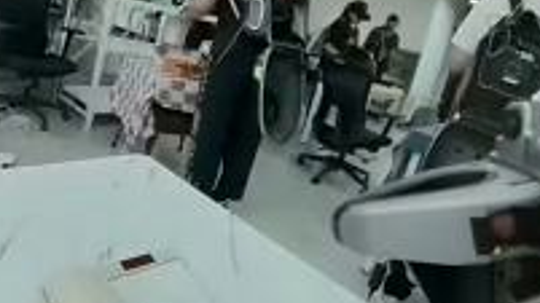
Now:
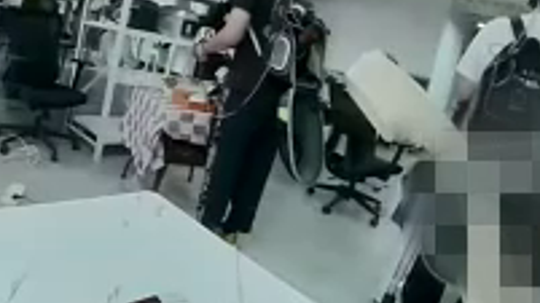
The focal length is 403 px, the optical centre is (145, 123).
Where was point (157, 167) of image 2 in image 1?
[147, 136]
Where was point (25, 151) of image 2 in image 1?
[14, 120]
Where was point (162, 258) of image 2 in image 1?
[154, 222]
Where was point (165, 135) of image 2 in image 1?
[155, 103]
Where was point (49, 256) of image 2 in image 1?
[39, 218]
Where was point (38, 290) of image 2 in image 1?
[28, 252]
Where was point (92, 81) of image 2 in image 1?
[82, 50]
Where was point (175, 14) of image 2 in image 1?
out of view
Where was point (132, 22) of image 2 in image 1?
out of view
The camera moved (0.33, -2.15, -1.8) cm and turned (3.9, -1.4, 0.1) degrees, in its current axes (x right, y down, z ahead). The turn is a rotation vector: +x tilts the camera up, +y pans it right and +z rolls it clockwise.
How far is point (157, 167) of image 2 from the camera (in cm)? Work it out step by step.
Same point in image 1: (147, 136)
Lens distortion: small
With the camera's turn undone = (147, 136) rotated by (-3.9, 1.4, -0.1) degrees = (157, 164)
Parallax in y = 164 - 167 = -3 px, too small to triangulate
Estimated depth ≈ 228.3 cm
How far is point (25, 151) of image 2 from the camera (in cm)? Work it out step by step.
Same point in image 1: (14, 120)
Lens distortion: small
With the camera's turn undone = (14, 120) rotated by (-3.9, 1.4, -0.1) degrees = (25, 148)
Parallax in y = 148 - 151 = -3 px, too small to triangulate
Estimated depth ≈ 288.8 cm
